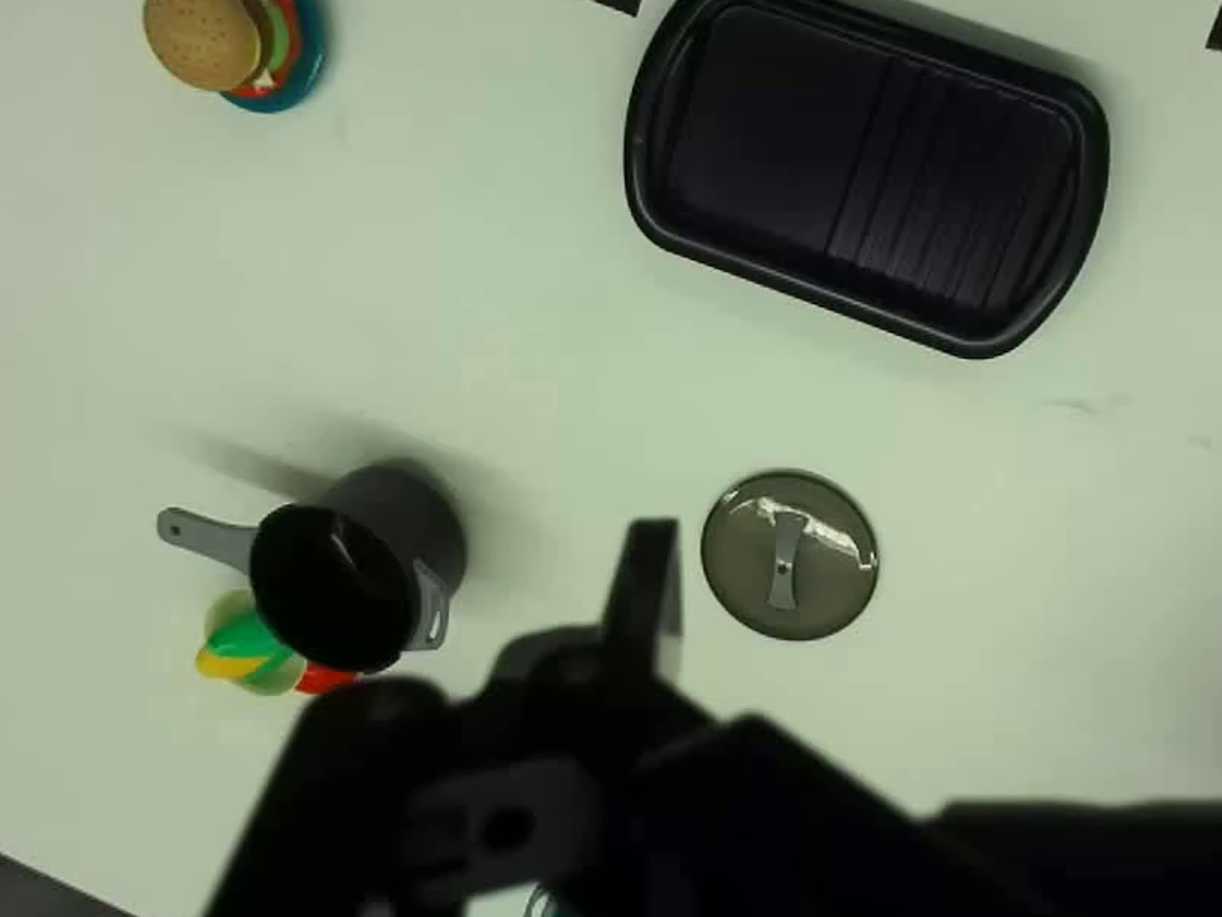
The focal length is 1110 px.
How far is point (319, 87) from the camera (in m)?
0.670
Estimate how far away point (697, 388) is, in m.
0.675
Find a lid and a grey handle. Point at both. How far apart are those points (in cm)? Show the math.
Lid: pixel (788, 548), depth ~ 68.9 cm
Grey handle: pixel (203, 536), depth ~ 70.8 cm
Difference in the image plane ~ 37.3 cm
Depth difference = 70.8 - 68.9 = 1.9 cm
Straight-line distance = sqrt(difference in the image plane**2 + depth difference**2) = sqrt(37.3**2 + 1.9**2) = 37.3 cm
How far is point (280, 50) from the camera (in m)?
0.634
